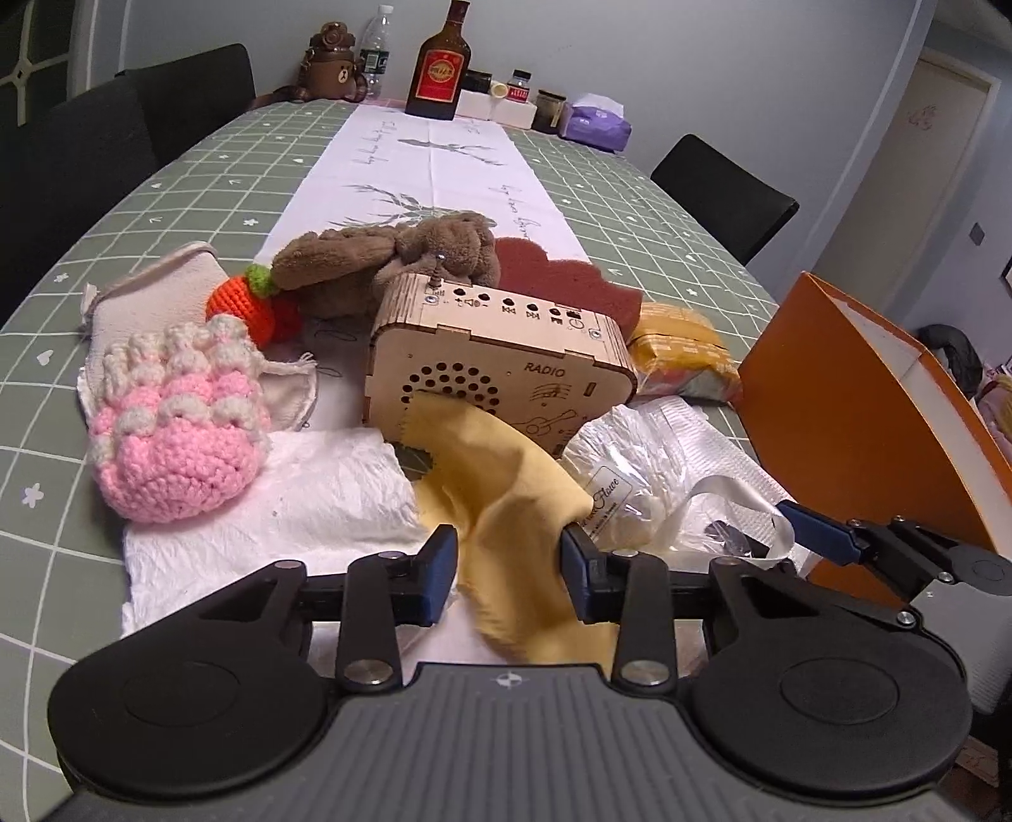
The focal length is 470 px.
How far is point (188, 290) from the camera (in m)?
0.21
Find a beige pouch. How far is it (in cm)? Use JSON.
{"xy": [159, 285], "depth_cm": 21.0}
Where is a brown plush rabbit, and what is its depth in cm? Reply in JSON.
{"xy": [405, 253], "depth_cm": 21.3}
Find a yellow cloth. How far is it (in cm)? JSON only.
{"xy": [506, 481], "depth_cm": 17.8}
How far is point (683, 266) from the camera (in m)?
0.51
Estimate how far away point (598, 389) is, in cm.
19.9
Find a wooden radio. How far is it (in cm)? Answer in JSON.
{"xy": [500, 361], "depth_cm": 18.6}
